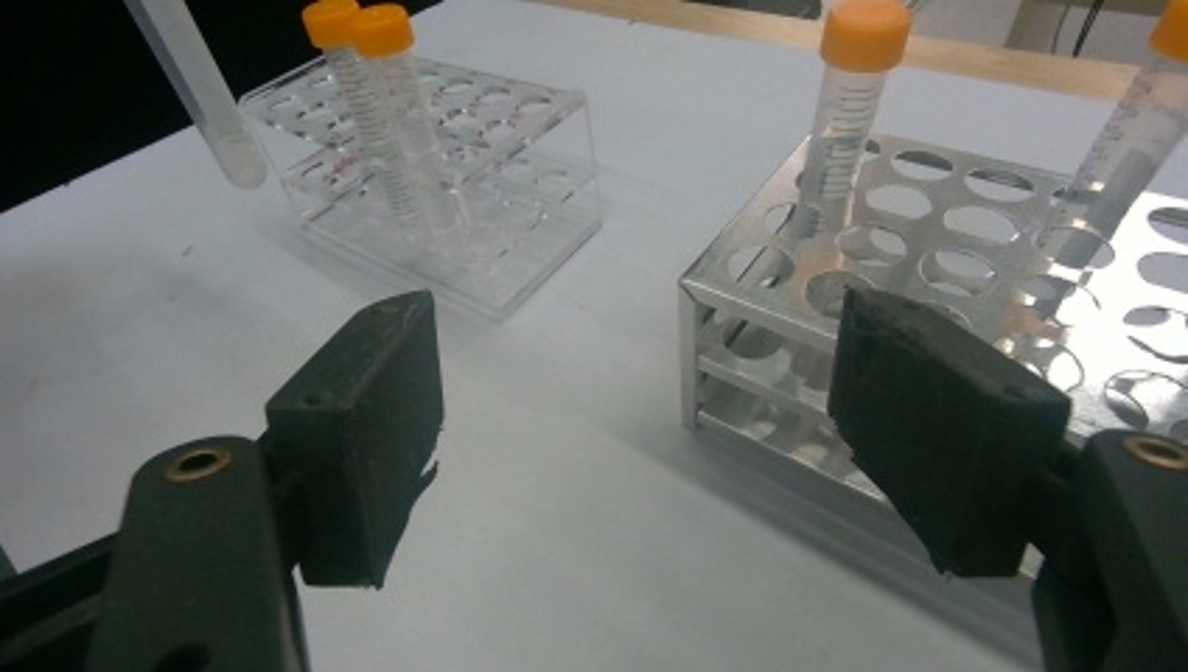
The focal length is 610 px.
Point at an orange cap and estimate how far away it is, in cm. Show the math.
Pixel: (855, 35)
Edges: (825, 36), (906, 36)
Apparent size = 906 − 825 = 81 px
Actual size ≈ 1.9 cm
Distance from the camera = focal length × actual size / apparent size = 610 × 1.9 / 81 = 14.3 cm
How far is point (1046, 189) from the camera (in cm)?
18.3
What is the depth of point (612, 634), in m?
0.181
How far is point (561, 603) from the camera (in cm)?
18.9
